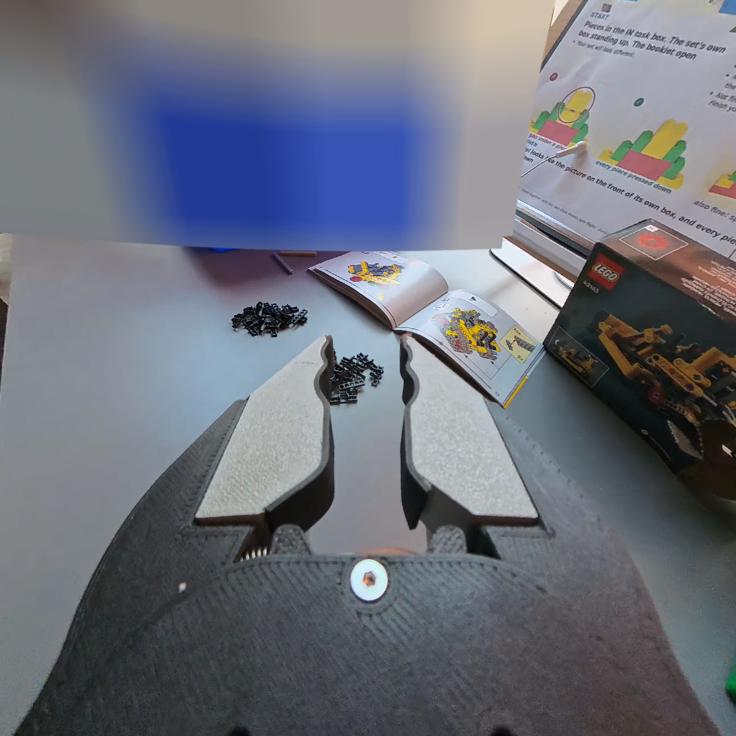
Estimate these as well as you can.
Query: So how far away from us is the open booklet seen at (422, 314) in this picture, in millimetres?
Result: Roughly 304 millimetres.
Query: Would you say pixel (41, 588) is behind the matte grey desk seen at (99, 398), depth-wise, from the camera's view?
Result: No.
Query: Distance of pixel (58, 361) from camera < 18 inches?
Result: Yes.
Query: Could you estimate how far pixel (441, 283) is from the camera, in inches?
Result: Roughly 13.3 inches.
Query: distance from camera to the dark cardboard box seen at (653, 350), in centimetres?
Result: Roughly 20.8 centimetres.
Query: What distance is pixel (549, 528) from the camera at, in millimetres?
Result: Roughly 61 millimetres.
